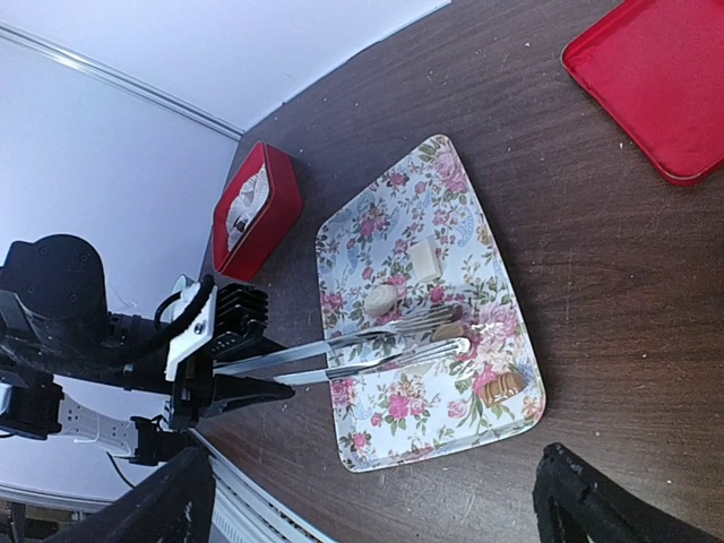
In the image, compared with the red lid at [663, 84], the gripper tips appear lower.
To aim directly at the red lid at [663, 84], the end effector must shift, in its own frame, up.
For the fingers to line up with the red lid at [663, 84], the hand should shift 9.4 inches to the right.
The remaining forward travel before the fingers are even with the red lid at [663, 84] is 8.0 inches.
